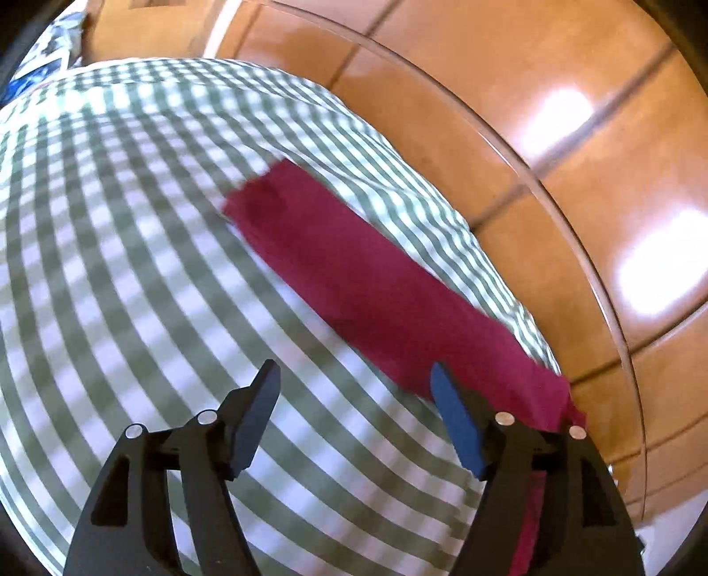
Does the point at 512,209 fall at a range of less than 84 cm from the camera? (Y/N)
Y.
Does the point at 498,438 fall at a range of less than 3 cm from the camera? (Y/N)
N.
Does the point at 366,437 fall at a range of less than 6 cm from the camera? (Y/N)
N.
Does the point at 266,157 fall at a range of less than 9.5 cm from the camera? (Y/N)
N.
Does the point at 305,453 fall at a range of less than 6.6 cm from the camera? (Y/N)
N.
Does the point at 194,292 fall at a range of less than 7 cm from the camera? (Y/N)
N.
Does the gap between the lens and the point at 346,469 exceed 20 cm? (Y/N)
N.
